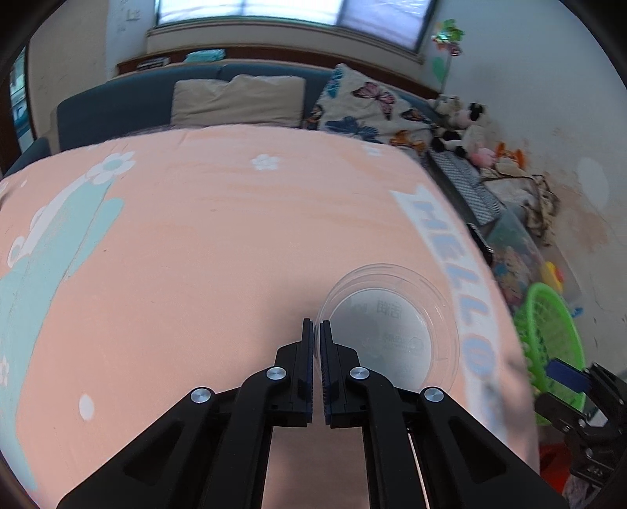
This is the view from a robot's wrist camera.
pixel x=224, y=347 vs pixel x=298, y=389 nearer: pixel x=298, y=389
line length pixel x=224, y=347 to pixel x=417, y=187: 37.2 centimetres
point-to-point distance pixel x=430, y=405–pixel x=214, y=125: 108.0 centimetres
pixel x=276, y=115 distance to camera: 86.7 centimetres
